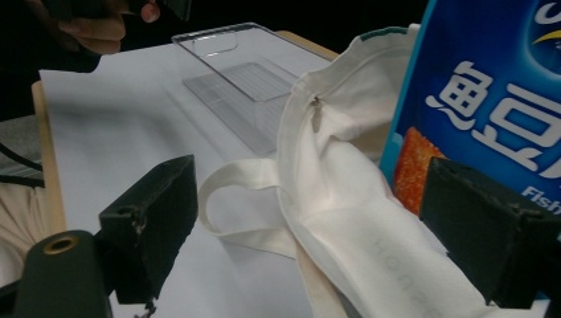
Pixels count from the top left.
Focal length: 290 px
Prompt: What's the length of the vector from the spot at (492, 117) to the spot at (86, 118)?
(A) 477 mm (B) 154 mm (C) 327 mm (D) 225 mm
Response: (A) 477 mm

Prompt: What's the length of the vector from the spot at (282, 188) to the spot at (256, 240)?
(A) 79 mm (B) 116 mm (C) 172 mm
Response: (A) 79 mm

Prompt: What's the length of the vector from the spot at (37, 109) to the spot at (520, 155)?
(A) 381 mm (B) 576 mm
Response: (B) 576 mm

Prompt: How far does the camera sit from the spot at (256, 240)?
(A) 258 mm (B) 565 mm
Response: (A) 258 mm

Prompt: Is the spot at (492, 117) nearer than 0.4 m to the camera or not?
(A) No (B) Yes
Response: (B) Yes

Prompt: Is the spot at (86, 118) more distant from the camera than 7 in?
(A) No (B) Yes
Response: (B) Yes

